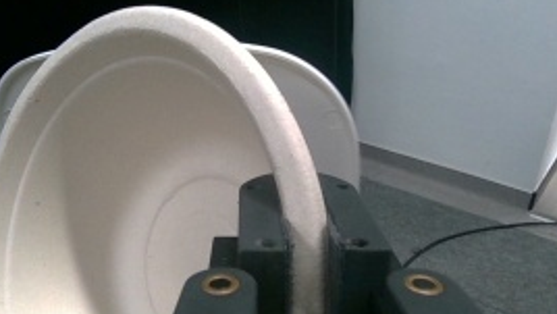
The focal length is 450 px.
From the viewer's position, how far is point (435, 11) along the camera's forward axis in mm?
1540

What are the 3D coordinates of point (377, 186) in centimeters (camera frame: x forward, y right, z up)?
(181.0, 38.9, -11.7)

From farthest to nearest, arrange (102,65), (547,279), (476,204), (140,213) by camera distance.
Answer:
(476,204), (547,279), (140,213), (102,65)

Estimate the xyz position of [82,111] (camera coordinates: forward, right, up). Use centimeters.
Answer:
(17.8, -7.9, 1.8)

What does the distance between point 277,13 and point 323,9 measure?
0.472ft

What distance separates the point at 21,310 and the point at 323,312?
150 mm

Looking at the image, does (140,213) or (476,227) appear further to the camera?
(476,227)

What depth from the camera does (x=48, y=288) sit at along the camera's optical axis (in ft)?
0.598

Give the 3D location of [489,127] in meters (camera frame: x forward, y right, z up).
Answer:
(1.600, 0.724, 0.098)

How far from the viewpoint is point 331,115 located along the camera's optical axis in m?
0.175

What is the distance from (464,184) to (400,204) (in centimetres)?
25.9

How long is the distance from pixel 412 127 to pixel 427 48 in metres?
0.314

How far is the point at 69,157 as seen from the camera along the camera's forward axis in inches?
7.25

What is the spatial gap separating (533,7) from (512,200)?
0.649 m

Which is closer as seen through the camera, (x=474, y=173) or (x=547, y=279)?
(x=547, y=279)

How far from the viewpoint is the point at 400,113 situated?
70.67 inches

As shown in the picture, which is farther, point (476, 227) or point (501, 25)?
point (476, 227)

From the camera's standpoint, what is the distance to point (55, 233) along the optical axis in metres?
0.187

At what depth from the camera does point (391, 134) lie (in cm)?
185.9

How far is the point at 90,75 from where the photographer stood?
17.0 centimetres

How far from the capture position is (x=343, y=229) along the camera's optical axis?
0.082 m

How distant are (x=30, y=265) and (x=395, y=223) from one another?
151.8 cm

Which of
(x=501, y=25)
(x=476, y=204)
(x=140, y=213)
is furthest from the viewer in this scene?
(x=476, y=204)
